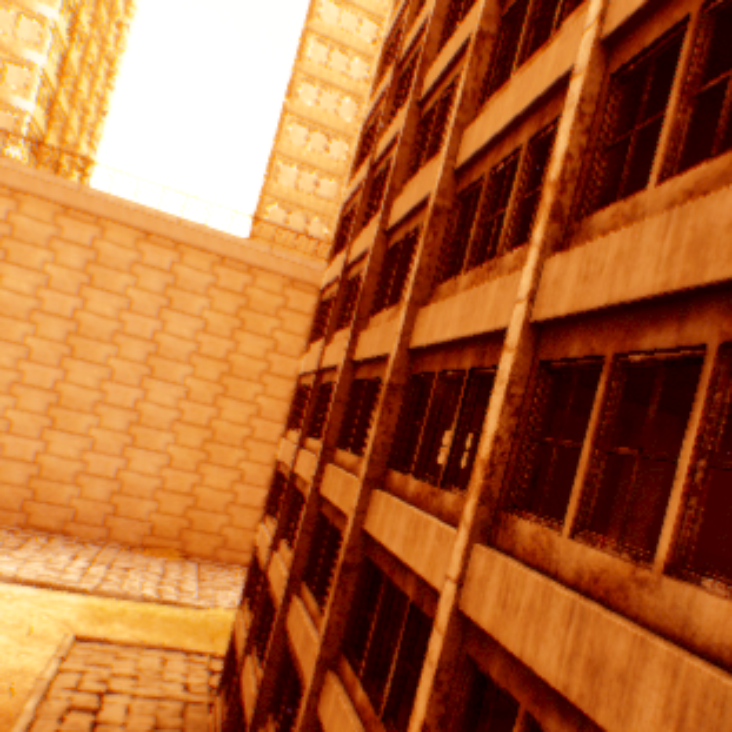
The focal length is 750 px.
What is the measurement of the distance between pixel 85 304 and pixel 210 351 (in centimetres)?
668

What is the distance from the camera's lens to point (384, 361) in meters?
14.7

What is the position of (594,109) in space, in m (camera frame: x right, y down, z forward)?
(2.42, -2.64, 7.89)

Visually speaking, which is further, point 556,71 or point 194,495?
point 194,495

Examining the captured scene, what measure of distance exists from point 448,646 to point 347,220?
21466 mm

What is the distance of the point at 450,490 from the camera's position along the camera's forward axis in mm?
9121

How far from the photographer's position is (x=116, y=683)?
26463 millimetres

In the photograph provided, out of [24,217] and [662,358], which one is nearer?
[662,358]

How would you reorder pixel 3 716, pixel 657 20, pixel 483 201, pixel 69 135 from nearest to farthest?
pixel 657 20, pixel 483 201, pixel 3 716, pixel 69 135

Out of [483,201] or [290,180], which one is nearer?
[483,201]

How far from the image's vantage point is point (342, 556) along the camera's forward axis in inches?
485

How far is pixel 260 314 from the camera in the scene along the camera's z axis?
47.1 metres

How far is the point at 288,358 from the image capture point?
4732 centimetres

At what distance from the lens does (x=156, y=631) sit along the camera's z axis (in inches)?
1294

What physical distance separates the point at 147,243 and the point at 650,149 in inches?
1547

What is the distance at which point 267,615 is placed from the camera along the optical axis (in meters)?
21.5

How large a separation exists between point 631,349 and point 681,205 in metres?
1.15

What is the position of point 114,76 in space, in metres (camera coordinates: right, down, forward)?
(-21.54, -25.47, 77.78)

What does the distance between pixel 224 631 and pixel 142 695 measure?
26.6 ft

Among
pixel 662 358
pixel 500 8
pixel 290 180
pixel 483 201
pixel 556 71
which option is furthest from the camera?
pixel 290 180

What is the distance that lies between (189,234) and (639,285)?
42867 millimetres

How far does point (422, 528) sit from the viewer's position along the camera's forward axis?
923 centimetres

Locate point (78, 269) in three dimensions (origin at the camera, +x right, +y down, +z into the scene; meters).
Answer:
(-14.83, -4.79, 45.49)
